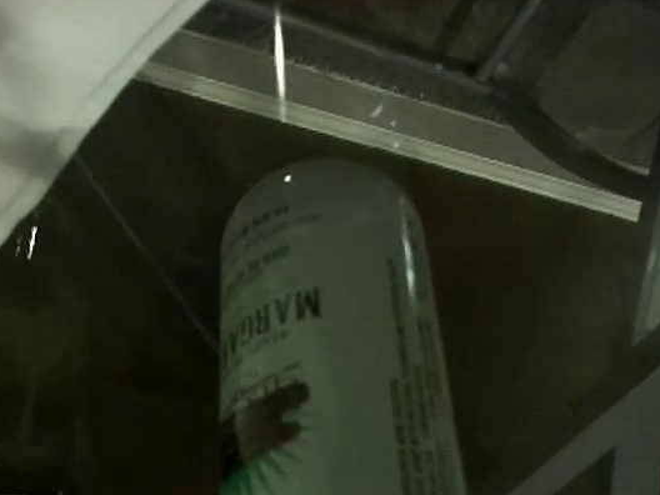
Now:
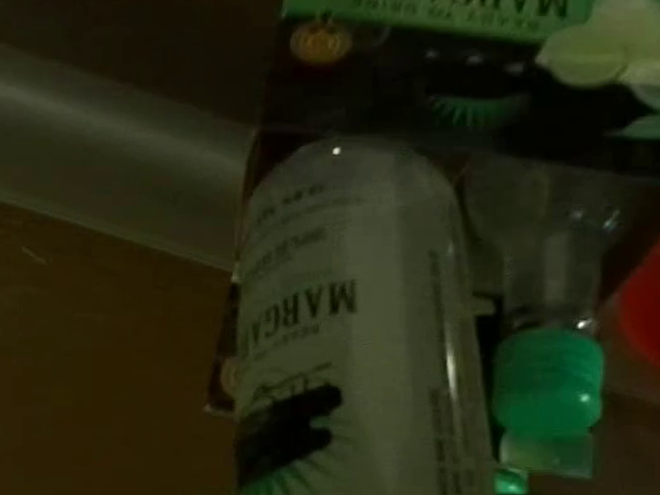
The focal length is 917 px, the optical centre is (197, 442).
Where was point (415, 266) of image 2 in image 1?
moved
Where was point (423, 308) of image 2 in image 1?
moved
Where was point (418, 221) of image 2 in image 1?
moved
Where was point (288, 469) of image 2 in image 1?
moved
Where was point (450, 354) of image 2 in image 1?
moved
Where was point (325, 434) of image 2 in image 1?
moved
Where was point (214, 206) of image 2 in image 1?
out of view
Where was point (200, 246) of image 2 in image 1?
out of view
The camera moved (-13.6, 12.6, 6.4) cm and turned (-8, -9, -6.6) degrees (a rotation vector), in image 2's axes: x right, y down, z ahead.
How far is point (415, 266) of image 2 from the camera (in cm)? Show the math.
Same point in image 1: it moved, so can't triangulate
Depth ≈ 17.7 cm
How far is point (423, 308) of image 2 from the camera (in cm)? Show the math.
Same point in image 1: it moved, so can't triangulate
Depth ≈ 17.2 cm
